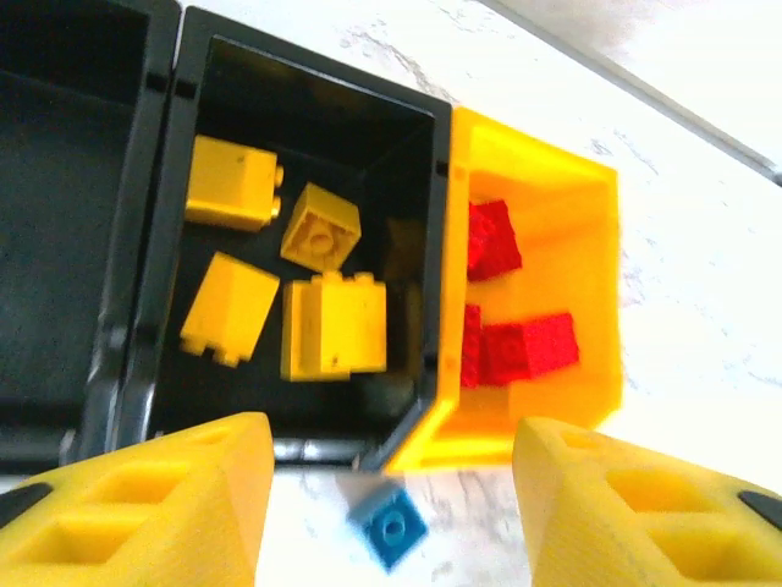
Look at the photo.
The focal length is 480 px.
(1) Check whether the yellow lego at (226, 317) lies right of the TCP.
Solution: no
(2) Is the tool tip left of the black bin at (348, 131)?
Solution: no
(3) Are my fingertips within 20 cm of the square yellow brick at (332, 314)?
Solution: yes
(4) In the direction the gripper is pointing, how far off is the yellow lego at (226, 317)? In cm, please. Tell me briefly.
Solution: 10.9 cm or so.
(5) How far should I advance the hand so its fingertips are level with the black bin at (348, 131)? In cm, please. Tell me briefly.
Solution: 18.5 cm along the approach axis.
(6) Based on the wrist camera, what up or down move of the end effector aligns it with the black bin at (348, 131)? In cm, please. Tell me briefly.
Solution: 2.3 cm up in the tool frame.
